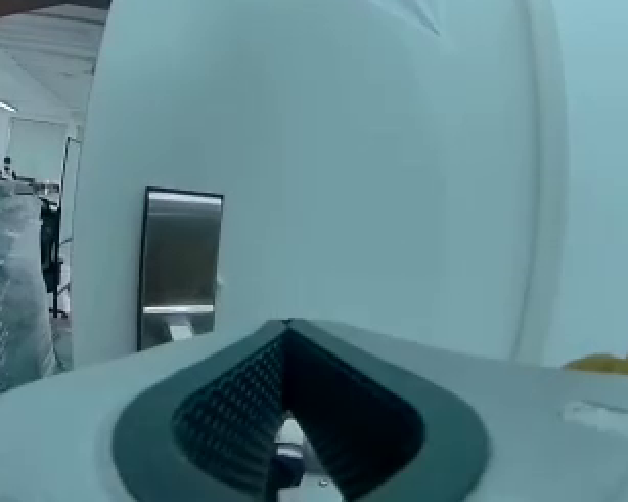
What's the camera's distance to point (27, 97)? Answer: 296.0 cm
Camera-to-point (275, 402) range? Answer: 11.0 cm
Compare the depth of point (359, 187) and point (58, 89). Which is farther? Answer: point (58, 89)
